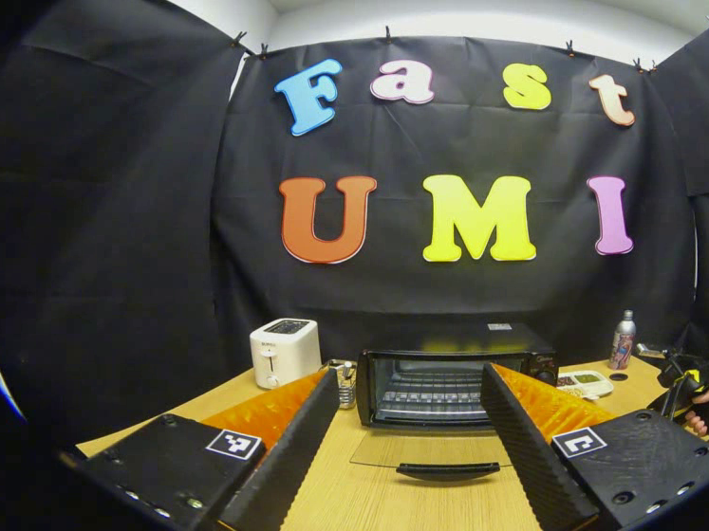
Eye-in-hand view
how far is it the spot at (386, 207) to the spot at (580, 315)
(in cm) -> About 69.8 cm
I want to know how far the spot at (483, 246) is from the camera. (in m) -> About 0.803 m
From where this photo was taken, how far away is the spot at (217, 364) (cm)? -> About 91.3 cm
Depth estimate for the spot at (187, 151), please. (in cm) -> About 79.4 cm
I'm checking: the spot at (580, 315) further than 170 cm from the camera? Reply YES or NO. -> NO
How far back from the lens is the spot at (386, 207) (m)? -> About 0.877 m
